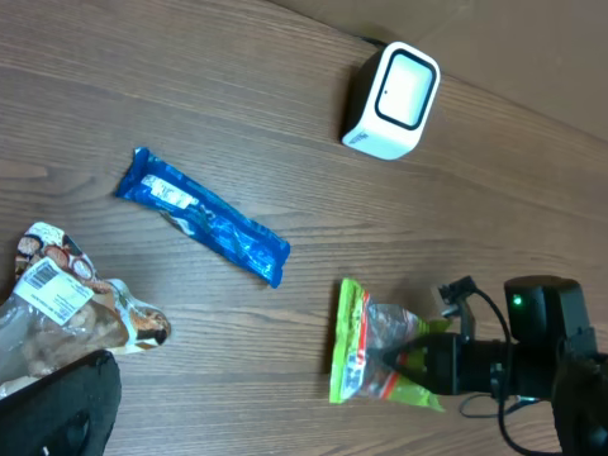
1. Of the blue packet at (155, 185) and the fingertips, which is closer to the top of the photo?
the blue packet at (155, 185)
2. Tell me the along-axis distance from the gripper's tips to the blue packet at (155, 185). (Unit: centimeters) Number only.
30.7
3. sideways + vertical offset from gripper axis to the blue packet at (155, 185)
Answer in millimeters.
left 171, down 66
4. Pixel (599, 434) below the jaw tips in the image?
yes
